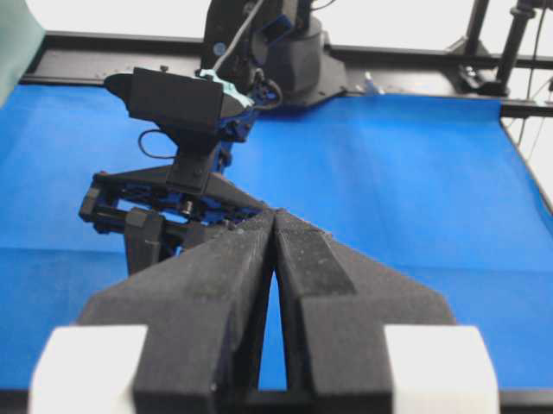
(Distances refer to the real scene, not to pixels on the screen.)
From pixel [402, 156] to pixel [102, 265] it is 37.4 cm.
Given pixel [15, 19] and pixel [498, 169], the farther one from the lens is pixel [15, 19].
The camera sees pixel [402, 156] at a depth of 66.9 cm.
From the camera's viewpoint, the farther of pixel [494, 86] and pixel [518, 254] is pixel [494, 86].
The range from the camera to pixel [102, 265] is 50.2 cm.
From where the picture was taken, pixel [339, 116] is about 73.4 cm away.
